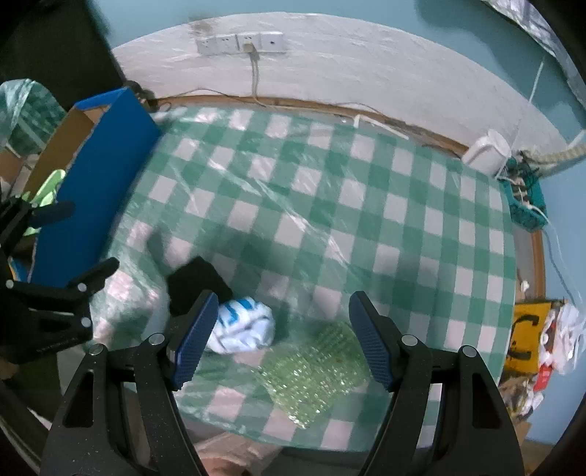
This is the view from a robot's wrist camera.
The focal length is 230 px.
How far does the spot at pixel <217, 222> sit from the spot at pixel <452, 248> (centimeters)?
About 30.4 cm apart.
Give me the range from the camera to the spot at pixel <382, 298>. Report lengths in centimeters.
22.9 cm, roughly.
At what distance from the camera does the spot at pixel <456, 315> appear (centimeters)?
20.9 cm from the camera.
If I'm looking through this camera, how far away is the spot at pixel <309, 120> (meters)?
0.279 m.
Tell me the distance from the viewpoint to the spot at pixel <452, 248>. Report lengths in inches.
Roughly 9.3 in from the viewpoint.
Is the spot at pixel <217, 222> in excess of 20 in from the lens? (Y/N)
N
